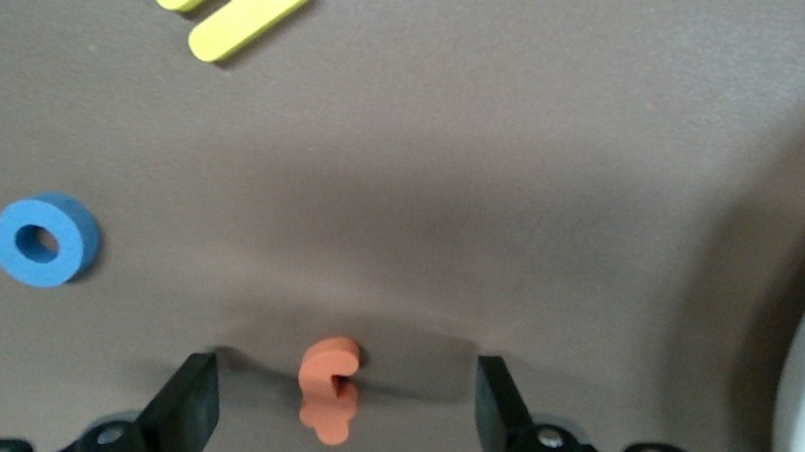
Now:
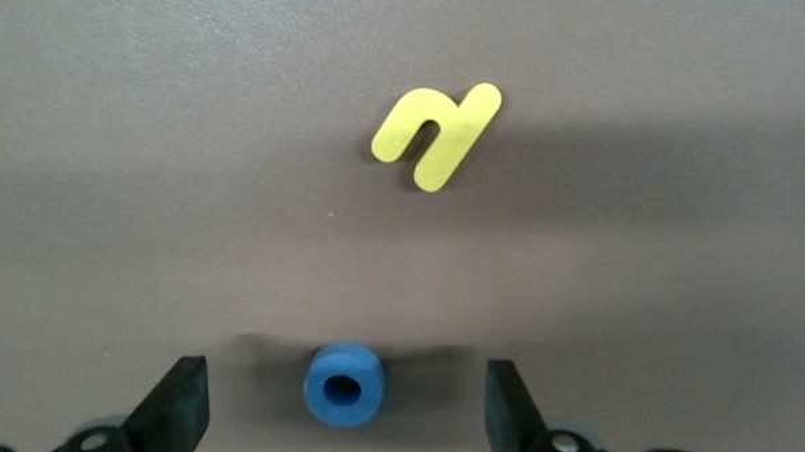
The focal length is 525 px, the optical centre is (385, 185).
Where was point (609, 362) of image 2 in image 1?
[333, 311]
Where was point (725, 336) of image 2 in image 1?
[450, 323]
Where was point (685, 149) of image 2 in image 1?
[478, 123]
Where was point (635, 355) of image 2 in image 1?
[360, 313]
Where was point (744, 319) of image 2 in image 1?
[473, 312]
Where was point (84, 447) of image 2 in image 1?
on the gripper
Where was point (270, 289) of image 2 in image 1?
out of view
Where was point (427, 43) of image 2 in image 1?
out of view
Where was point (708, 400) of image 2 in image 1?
[413, 378]
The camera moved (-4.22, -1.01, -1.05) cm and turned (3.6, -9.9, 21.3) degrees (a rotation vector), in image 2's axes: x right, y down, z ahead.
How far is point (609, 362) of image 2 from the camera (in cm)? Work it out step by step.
Same point in image 1: (333, 311)
Lens distortion: small
Corrected for the turn = (333, 311) rotated by (-3.6, 9.9, -21.3) degrees = (479, 340)
Parallax in x = 479 − 609 = -130 px
Pixels from centre = 479 − 385 = 94 px
Depth = (focal length × move right − pixels from centre × move ahead) ÷ parallax = (525 × (-4.22) − 94 × (-1.05)) ÷ (-130) = (-2215.5 − (-98.7)) ÷ (-130) = -2116.8 ÷ (-130) = 16.3 cm
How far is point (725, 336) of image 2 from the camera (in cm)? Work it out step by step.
Same point in image 1: (450, 323)
Lens distortion: small
Corrected for the turn = (450, 323) rotated by (-3.6, 9.9, -21.3) degrees = (601, 313)
Parallax in x = 601 − 725 = -124 px
Pixels from centre = 601 − 385 = 216 px
Depth = (focal length × move right − pixels from centre × move ahead) ÷ parallax = (525 × (-4.22) − 216 × (-1.05)) ÷ (-124) = (-2215.5 − (-226.8)) ÷ (-124) = -1988.7 ÷ (-124) = 16.0 cm
